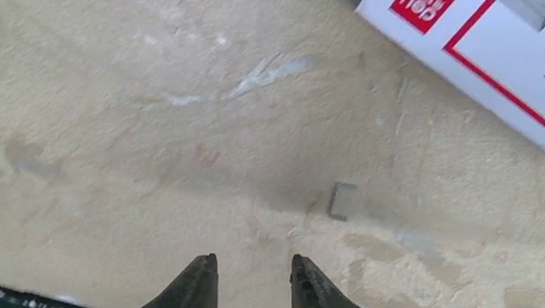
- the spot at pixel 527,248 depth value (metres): 0.157
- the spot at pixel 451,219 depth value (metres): 0.157
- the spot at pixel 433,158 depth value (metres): 0.148
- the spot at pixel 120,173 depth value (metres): 0.172
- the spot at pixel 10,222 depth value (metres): 0.194
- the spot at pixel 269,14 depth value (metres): 0.137
